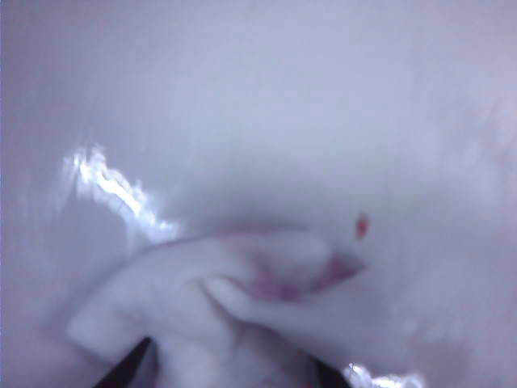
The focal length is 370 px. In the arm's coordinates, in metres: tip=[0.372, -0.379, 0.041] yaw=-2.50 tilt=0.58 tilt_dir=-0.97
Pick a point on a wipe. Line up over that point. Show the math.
Wipe: at (243, 299)
Spot straight below the gripper: (229, 341)
Error right in the picture ≈ 0.003 m
Error up in the picture ≈ 0.011 m
Picture right, in the arm's axes = (cos(yaw), sin(yaw)) = (cos(-2.50), sin(-2.50)) = (-0.801, -0.598)
Picture up, in the arm's axes = (-sin(yaw), cos(yaw)) = (0.598, -0.801)
Move = error right · picture right + error up · picture up = 0.003 · (-0.801, -0.598) + 0.011 · (0.598, -0.801) = (0.004, -0.011) m
Target = tip + move = (0.372, -0.379) + (0.004, -0.011) = (0.376, -0.390) m
Distance to move = √(0.004² + (-0.011)²) = 0.012 m
Lined up before moving (within 0.02 m)? 0.012 < 0.02, so yes
